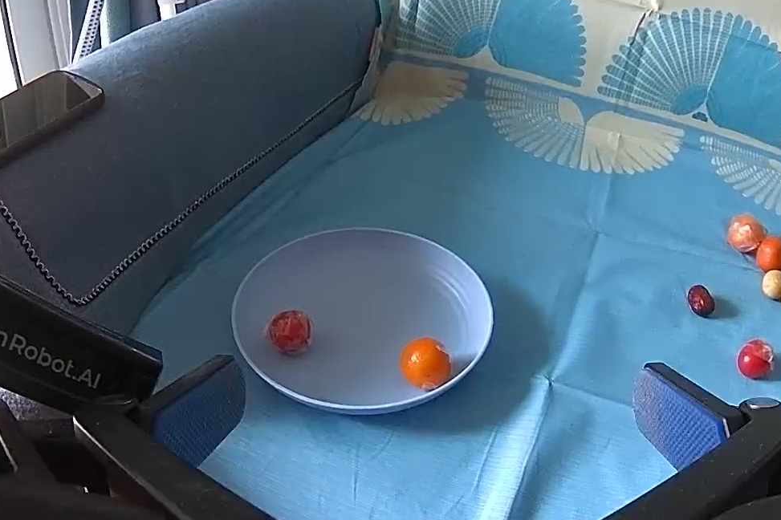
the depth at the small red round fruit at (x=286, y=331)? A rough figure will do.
About 42 centimetres from the camera.
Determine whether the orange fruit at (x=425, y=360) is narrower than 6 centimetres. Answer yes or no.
Yes.
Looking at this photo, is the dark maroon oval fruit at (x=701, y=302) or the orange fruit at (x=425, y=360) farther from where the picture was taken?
The farther one is the dark maroon oval fruit.
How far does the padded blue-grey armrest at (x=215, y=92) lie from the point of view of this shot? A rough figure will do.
The padded blue-grey armrest at (x=215, y=92) sits about 54 centimetres away.
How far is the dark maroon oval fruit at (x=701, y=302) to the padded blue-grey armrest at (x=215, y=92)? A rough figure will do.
Estimated: 49 centimetres.
